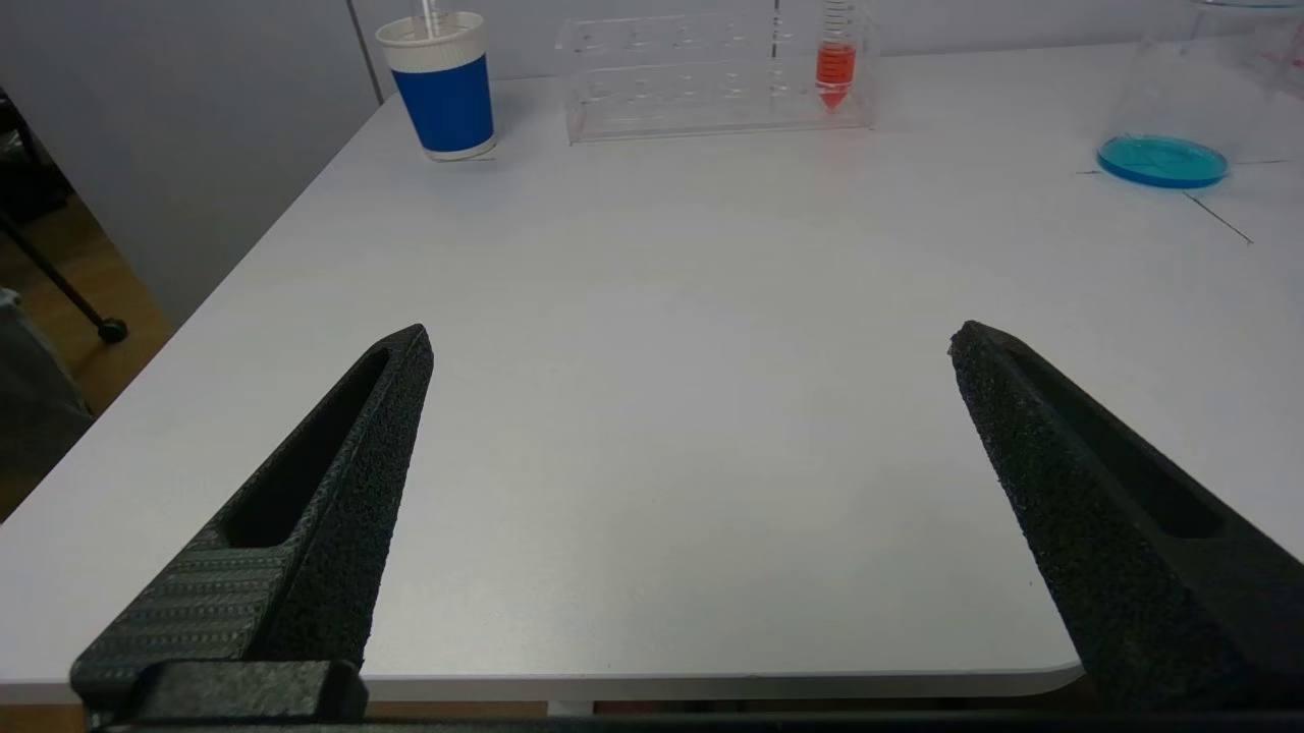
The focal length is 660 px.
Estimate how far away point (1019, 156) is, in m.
0.451
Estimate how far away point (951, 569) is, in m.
0.224
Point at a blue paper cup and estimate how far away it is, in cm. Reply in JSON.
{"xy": [436, 62], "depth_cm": 46.4}
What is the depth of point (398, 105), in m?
0.628
